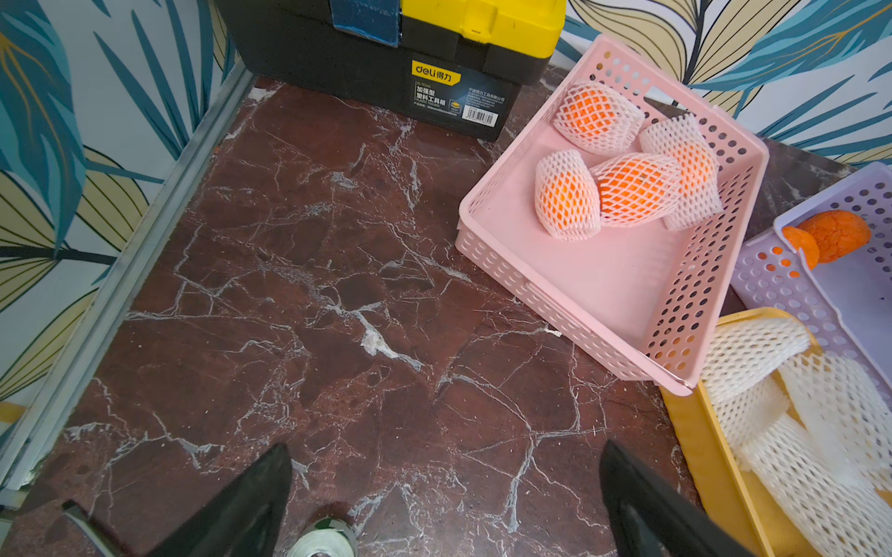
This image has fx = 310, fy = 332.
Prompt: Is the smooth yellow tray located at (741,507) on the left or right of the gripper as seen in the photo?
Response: right

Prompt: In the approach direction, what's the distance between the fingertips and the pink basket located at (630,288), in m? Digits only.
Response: 0.276

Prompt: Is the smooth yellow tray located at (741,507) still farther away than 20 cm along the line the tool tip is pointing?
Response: no

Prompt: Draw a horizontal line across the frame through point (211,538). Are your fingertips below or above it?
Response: above

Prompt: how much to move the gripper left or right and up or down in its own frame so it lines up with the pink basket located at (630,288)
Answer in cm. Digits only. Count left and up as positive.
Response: -22.9, -9.8

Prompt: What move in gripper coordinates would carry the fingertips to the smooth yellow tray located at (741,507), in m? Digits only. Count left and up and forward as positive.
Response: -0.258, -0.200, 0.094

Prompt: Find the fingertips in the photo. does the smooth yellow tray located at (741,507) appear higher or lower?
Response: lower

